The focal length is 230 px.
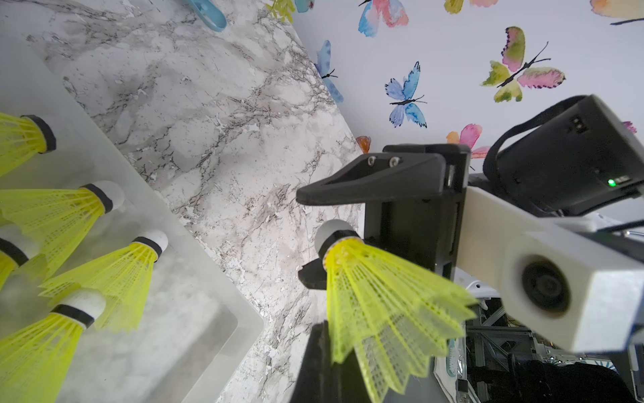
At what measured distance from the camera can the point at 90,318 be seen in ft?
0.496

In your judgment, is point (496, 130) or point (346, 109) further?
point (346, 109)

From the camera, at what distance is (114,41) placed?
0.822ft

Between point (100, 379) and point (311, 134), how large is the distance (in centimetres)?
42.6

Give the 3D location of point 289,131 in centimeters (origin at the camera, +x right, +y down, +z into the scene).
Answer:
(-6.7, -12.8, 42.3)

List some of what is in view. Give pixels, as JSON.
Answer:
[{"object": "storage box", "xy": [208, 262]}, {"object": "neon yellow-green shuttlecock", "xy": [383, 303]}]

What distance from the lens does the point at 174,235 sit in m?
0.234

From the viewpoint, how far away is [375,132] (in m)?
0.640

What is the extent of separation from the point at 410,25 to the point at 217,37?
395mm

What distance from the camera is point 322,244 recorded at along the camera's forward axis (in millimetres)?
112

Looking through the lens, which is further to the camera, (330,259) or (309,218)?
(309,218)

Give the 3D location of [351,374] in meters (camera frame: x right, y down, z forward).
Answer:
(0.007, 0.046, 0.066)

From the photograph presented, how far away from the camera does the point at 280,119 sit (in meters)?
0.417

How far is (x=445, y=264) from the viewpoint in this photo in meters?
0.133

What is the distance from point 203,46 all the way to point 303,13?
0.347m

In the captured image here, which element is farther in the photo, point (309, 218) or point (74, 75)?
point (309, 218)

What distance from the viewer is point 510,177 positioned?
0.507ft

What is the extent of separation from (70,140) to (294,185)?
0.867 ft
